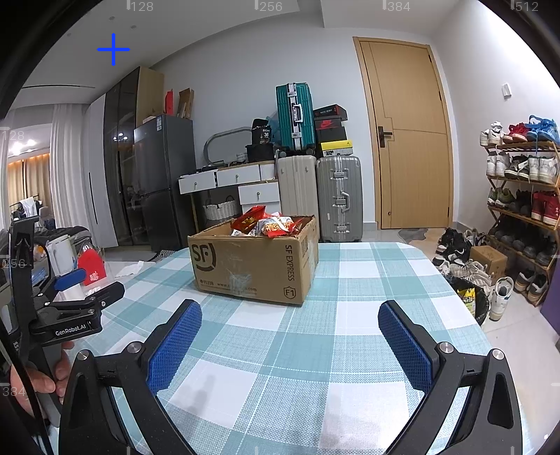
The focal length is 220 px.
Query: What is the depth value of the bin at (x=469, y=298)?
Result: 50cm.
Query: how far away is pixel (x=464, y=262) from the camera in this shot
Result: 128cm.
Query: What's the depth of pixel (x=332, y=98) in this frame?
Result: 209cm.
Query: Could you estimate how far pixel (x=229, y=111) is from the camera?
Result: 226cm.
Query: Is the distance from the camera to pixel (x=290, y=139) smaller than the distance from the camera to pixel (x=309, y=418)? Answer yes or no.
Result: No.
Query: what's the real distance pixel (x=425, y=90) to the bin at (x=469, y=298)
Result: 287cm.
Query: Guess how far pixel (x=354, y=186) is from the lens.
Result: 176cm.
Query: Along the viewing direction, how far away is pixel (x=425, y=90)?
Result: 188cm.
